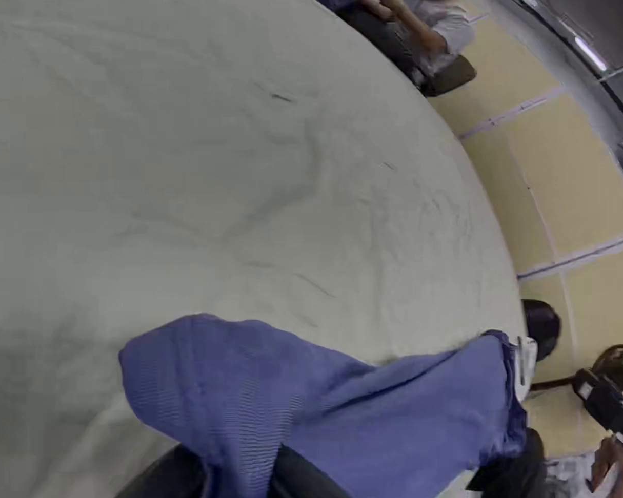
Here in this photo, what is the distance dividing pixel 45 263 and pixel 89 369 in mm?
56

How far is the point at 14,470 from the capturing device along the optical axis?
0.05 m

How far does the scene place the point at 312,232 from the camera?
23.1cm

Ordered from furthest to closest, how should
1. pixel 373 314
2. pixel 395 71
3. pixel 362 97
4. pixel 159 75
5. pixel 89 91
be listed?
pixel 395 71 > pixel 362 97 > pixel 373 314 > pixel 159 75 > pixel 89 91

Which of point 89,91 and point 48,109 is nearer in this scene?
point 48,109

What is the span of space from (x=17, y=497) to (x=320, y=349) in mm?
199

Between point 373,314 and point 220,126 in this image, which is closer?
point 220,126

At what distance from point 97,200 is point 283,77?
265 millimetres

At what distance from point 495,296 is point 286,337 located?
2.199 ft

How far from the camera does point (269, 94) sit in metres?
0.27

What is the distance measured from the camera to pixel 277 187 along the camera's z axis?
0.22m

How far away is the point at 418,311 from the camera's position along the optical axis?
1.029 ft

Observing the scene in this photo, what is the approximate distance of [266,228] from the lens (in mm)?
200

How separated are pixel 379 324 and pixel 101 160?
0.812ft

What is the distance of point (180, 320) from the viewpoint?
0.13 meters

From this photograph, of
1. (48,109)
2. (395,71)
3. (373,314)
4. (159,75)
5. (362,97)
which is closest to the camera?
(48,109)

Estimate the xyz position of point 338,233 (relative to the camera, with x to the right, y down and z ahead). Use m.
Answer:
(0.023, -0.013, 0.255)

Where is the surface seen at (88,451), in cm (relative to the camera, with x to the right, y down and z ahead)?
(-9.5, 8.9, 8.0)

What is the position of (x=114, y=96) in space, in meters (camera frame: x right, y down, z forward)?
(-0.125, -0.113, 0.153)

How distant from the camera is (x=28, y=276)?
8.9 cm

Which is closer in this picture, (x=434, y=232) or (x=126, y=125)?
(x=126, y=125)

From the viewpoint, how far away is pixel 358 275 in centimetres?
25.4

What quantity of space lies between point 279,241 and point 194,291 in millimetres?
75
